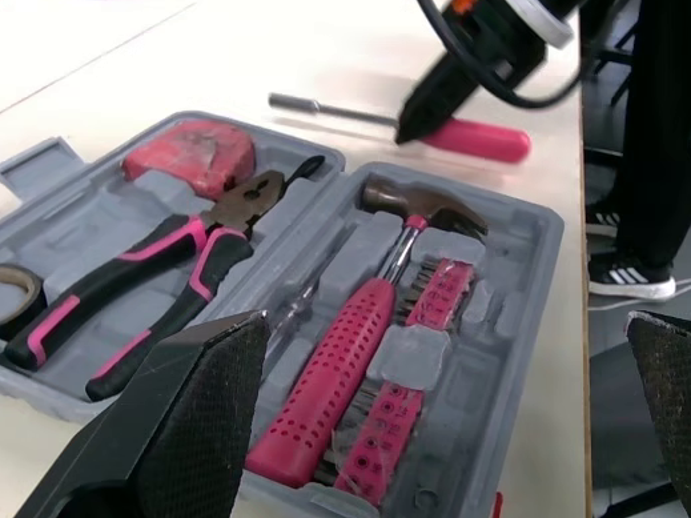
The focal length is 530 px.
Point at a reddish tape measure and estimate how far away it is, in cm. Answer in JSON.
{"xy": [187, 157], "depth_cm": 29.7}
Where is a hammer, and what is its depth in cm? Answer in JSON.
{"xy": [360, 354], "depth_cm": 21.2}
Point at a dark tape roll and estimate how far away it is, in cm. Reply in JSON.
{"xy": [0, 290], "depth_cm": 23.0}
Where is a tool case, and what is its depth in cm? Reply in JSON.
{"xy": [513, 309], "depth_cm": 24.5}
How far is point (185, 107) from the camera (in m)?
0.370
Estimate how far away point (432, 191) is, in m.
0.300
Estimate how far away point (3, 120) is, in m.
0.346
